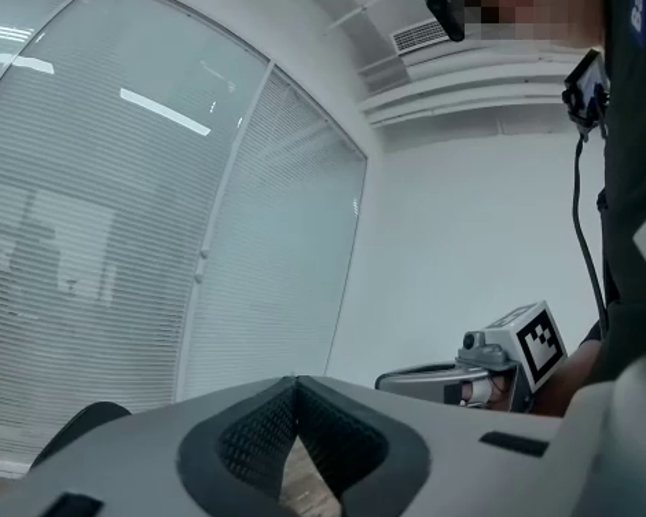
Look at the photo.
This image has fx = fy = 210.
By my estimate, point (459,341) is 1.32 m from the camera.
By my estimate, point (466,202) is 1.56 m from the camera.
By my estimate, point (304,255) is 1.31 m from the camera.
By my estimate, point (264,241) is 1.08 m from the camera.
By my estimate, point (186,362) is 0.75 m from the camera.
By my estimate, point (172,253) is 0.73 m from the camera.
Seen from the camera, point (395,173) lies at a depth of 1.97 m.
The vector from point (304,255) to point (395,173) has a length of 1.34 m.
